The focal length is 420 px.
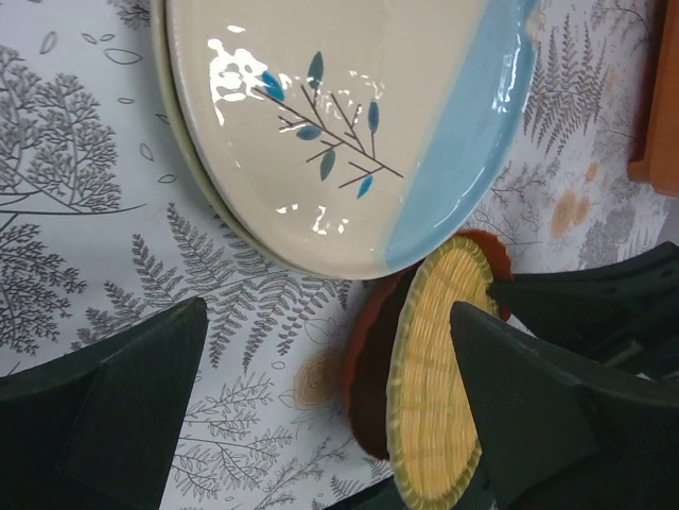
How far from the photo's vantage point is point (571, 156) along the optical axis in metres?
0.364

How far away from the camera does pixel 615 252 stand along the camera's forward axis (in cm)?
52.7

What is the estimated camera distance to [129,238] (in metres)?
0.158

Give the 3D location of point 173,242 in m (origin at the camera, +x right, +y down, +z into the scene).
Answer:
(-0.064, -0.007, 0.169)

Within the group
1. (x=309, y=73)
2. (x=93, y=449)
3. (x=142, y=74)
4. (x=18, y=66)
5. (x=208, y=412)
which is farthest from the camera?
(x=208, y=412)

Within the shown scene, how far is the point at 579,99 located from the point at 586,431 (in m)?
0.355

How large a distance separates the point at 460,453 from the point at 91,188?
278 millimetres

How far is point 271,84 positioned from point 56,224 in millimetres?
90

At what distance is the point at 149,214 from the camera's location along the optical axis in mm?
159

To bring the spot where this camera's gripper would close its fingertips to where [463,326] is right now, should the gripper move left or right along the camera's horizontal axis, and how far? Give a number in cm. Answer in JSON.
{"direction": "right", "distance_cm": 4.4}

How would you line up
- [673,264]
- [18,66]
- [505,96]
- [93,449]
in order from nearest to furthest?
[93,449] → [18,66] → [505,96] → [673,264]

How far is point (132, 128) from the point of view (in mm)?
146

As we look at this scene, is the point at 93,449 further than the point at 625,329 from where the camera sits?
No

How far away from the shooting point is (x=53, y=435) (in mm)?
69

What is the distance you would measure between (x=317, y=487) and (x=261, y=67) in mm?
264

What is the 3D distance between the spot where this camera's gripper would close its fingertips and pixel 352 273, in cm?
6.3

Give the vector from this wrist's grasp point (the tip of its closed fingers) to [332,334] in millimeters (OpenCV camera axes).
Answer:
(2, 26, 95)

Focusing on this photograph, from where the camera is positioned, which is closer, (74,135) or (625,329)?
(74,135)

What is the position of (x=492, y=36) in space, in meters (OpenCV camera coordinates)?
(0.086, -0.118, 0.220)

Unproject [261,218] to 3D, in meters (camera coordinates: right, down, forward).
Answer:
(-0.028, -0.016, 0.167)

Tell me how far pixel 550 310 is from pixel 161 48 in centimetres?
30.0

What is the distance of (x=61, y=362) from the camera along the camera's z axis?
88mm

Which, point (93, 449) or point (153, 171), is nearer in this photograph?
point (93, 449)

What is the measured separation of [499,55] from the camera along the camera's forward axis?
0.748ft

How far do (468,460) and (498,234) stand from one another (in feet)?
0.556

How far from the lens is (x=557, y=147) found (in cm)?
34.3

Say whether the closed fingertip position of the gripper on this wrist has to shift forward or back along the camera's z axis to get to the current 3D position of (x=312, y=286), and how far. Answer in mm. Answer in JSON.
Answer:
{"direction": "forward", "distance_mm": 74}
